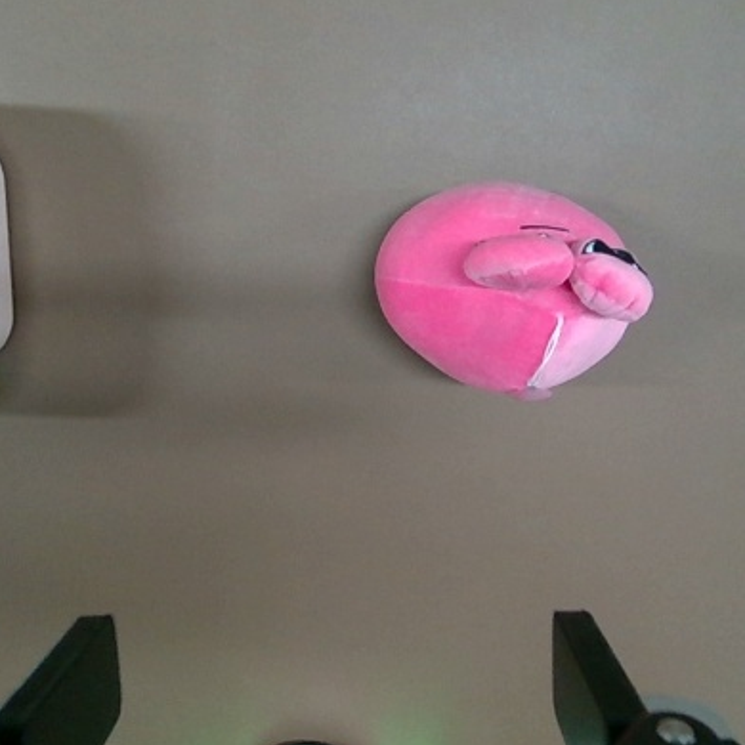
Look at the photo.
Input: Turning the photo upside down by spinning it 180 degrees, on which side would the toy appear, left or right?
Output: Left
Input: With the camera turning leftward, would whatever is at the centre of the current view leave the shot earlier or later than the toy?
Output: Later
